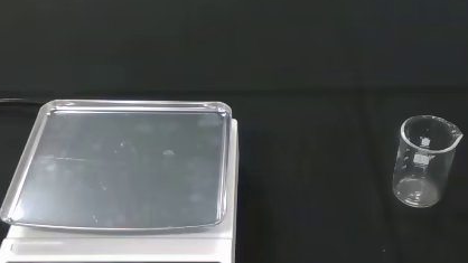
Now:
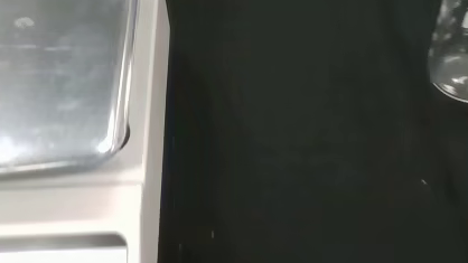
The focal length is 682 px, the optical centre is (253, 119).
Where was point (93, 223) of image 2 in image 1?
[207, 256]
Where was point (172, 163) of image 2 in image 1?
[241, 233]
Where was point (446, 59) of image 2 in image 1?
[403, 181]
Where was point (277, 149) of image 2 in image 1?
[301, 228]
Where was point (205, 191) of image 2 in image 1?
[260, 250]
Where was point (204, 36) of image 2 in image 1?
[259, 160]
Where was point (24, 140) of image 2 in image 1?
[174, 213]
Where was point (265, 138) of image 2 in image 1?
[294, 221]
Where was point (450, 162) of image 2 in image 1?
[401, 240]
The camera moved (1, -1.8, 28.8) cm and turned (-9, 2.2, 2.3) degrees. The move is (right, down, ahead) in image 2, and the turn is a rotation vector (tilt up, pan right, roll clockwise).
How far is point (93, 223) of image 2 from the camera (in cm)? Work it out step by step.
Same point in image 1: (207, 256)
Lens distortion: small
Without the rotation = (207, 256) rotated by (9, -2.2, -2.3) degrees = (185, 150)
Disparity in x = 185 - 93 = 92 px
Pixels from centre = 185 - 253 = -68 px
Depth = (focal length * move right - pixels from centre * move ahead) / disparity = (682 * 1 - (-68) * 28.8) / 92 = (682 - (-1958.4)) / 92 = 2640.4 / 92 = 28.7 cm
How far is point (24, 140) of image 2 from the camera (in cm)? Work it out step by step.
Same point in image 1: (174, 213)
Lens distortion: small
Without the rotation = (174, 213) rotated by (9, -2.2, -2.3) degrees = (150, 109)
Disparity in x = 150 - 24 = 126 px
Pixels from centre = 150 - 253 = -103 px
Depth = (focal length * move right - pixels from centre * move ahead) / disparity = (682 * 1 - (-103) * 28.8) / 126 = (682 - (-2966.4)) / 126 = 3648.4 / 126 = 29.0 cm
